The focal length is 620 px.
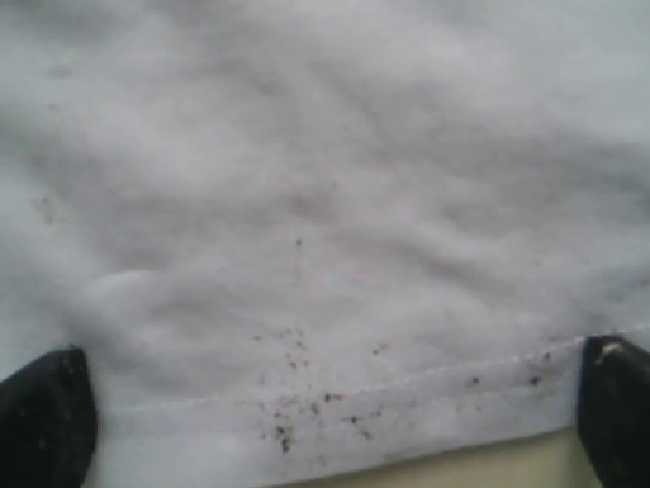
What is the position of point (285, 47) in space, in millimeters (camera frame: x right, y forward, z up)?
(-7, 105, 33)

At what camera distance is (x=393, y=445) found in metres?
0.13

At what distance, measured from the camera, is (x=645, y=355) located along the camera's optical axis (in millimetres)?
106

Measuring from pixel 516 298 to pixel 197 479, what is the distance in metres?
0.07

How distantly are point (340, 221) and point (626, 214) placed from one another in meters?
0.05

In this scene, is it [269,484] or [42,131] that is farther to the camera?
[269,484]

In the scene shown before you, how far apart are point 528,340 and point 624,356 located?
19 millimetres

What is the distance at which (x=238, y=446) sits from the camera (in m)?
0.13

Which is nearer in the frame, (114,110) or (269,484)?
(114,110)

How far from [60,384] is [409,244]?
66 millimetres

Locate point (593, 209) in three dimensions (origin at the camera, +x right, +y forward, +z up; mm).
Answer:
(49, 114, 6)

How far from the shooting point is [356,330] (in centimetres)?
12.1

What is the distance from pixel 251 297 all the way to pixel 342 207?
0.080 ft

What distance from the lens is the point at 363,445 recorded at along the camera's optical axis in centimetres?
12.7

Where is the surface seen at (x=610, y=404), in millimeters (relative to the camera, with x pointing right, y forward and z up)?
(49, 109, -27)

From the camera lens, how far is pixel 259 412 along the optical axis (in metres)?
0.12

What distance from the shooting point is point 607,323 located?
0.397 feet

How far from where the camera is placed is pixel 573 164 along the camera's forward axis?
0.367 feet

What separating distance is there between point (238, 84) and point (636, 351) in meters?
0.08

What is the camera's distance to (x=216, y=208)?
11.3cm
